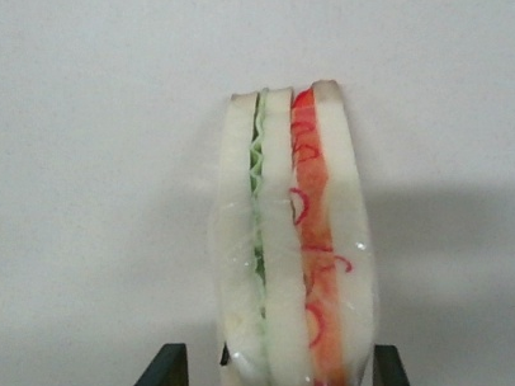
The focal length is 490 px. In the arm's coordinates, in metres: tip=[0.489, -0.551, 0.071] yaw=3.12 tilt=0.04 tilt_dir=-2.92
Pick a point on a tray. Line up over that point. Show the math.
Tray: pixel (511, 47)
Spot straight below the gripper: (282, 364)
Error right in the picture ≈ 0.100 m
Error up in the picture ≈ 0.112 m
Picture right, in the arm's axes = (cos(yaw), sin(yaw)) = (cos(3.12), sin(3.12)) = (-1.000, 0.022)
Picture up, in the arm's axes = (-sin(yaw), cos(yaw)) = (-0.022, -1.000)
Move = error right × picture right + error up × picture up = 0.100 × (-1.000, 0.022) + 0.112 × (-0.022, -1.000) = (-0.102, -0.110) m
New position = tip + move = (0.489, -0.551) + (-0.102, -0.110) = (0.387, -0.661) m
Length of the move = √((-0.102)² + (-0.110)²) = 0.150 m
Lined up before moving (within 0.02 m)? 0.150 ≥ 0.02, so no
